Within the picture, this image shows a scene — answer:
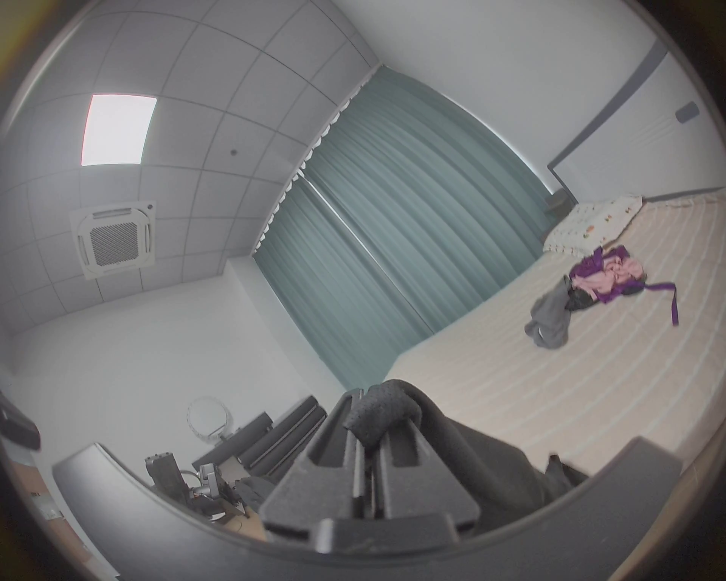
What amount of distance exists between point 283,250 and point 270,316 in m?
0.97

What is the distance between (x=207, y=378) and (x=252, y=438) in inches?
37.57

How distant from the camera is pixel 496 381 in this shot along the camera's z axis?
0.57 m

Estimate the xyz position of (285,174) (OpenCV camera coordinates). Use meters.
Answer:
(-0.999, -1.509, 2.222)

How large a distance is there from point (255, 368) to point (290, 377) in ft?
1.68

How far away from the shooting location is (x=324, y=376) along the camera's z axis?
105.08 inches

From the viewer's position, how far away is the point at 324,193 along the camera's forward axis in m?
2.16

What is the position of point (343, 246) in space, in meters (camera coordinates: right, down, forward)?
(-0.211, -0.512, 2.198)

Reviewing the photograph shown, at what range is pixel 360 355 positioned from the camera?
7.943ft

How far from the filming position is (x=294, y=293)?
108.71 inches

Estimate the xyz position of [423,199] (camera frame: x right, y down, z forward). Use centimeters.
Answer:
(57.7, -86.2, 169.4)

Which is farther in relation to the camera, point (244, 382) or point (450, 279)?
point (244, 382)

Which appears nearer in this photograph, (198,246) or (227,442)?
(227,442)

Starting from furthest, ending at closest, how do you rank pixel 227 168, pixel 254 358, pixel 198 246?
pixel 254 358
pixel 198 246
pixel 227 168

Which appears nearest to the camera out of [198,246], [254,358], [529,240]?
[529,240]

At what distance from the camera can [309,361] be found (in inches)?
104.70

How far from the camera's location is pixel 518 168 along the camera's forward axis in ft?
4.06

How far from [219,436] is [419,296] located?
2.76m

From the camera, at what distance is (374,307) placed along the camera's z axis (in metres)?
2.19

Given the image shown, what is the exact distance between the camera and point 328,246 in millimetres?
2294

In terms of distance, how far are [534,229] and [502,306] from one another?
90.7cm

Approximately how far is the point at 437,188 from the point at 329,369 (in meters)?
2.66

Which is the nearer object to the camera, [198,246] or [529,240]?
[529,240]
